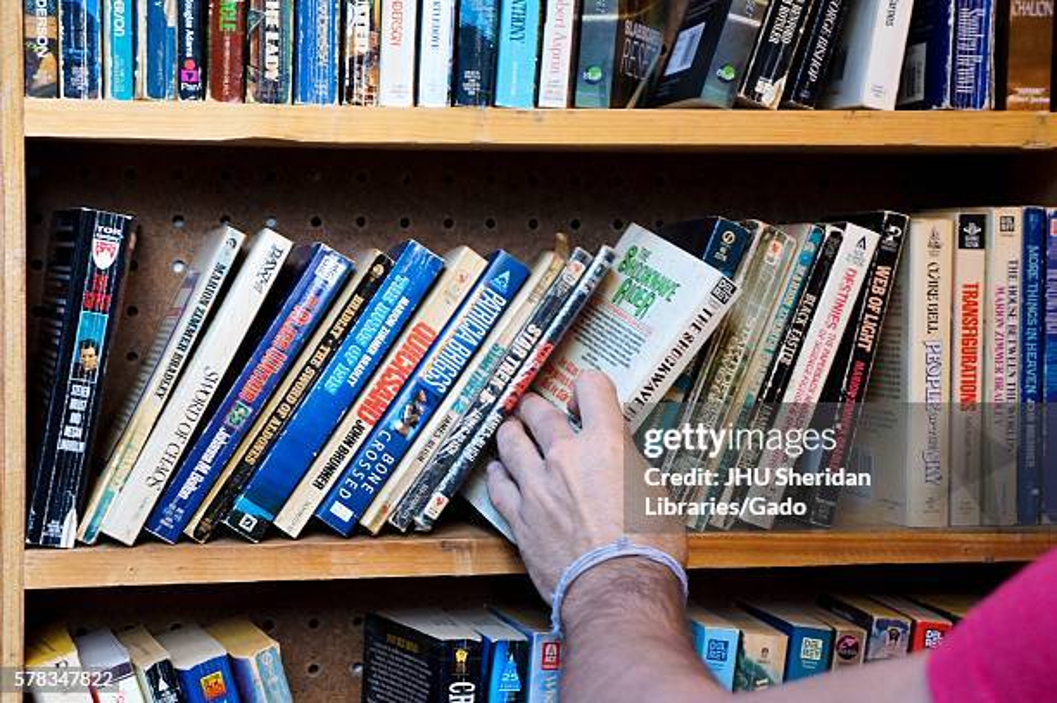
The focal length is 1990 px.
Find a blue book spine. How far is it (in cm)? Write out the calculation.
Position in the image: (1031, 363)
Opposite edges: (1028, 522), (1035, 208)
Apparent size = sqrt((1035 - 1028)^2 + (522 - 208)^2) = 314 px
Physical size ≈ 16.9 cm
Distance = focal length * physical size / apparent size = 1990 * 16.9 / 314 = 107.1 cm
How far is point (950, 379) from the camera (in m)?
1.066
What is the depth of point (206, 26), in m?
0.996
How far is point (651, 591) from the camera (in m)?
0.946
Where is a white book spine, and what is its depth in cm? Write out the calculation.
Position in the image: (197, 386)
Opposite edges: (114, 538), (277, 234)
Apparent size = sqrt((277 - 114)^2 + (538 - 234)^2) = 345 px
Physical size ≈ 17.4 cm
Distance = focal length * physical size / apparent size = 1990 * 17.4 / 345 = 100.4 cm
